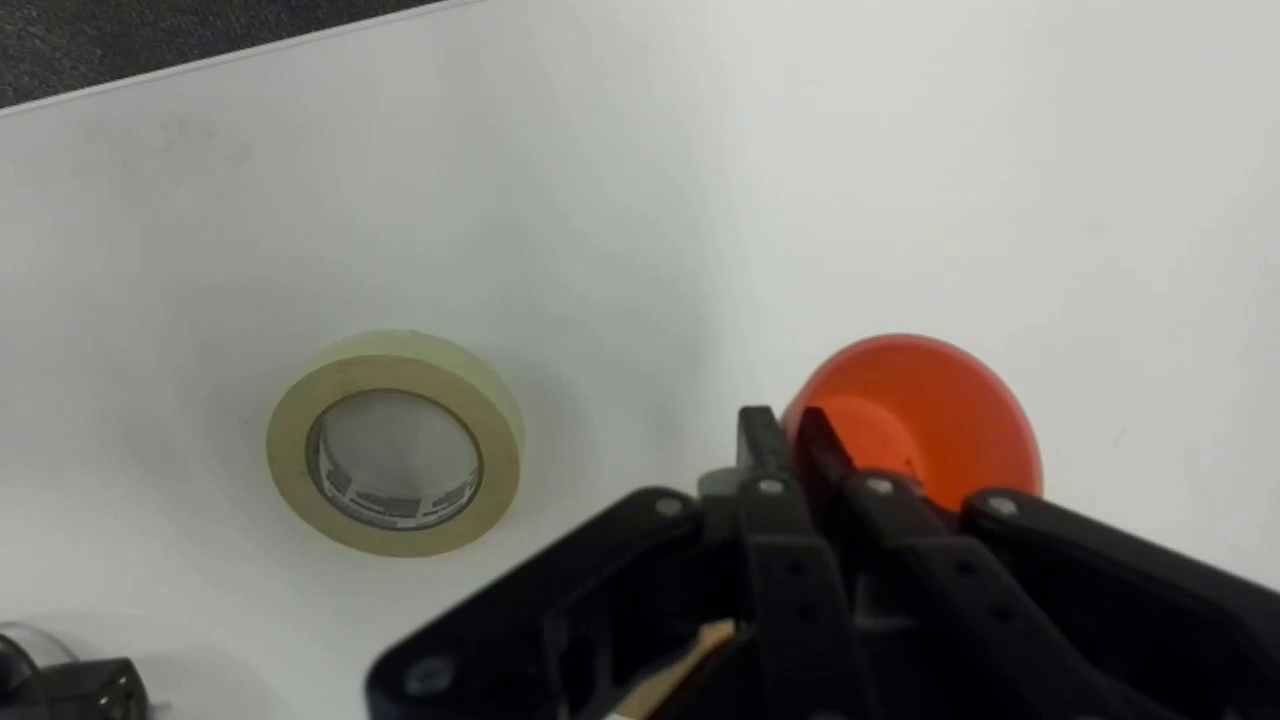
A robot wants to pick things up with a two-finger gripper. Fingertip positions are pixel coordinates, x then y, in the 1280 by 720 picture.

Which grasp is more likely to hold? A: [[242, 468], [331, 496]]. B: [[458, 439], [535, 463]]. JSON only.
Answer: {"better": "B", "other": "finger_hits_object"}

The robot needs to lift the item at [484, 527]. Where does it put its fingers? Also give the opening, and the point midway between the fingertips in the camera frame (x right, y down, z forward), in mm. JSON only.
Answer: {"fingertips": [[259, 398], [354, 428]], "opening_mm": 44, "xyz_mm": [-160, 25, 353]}

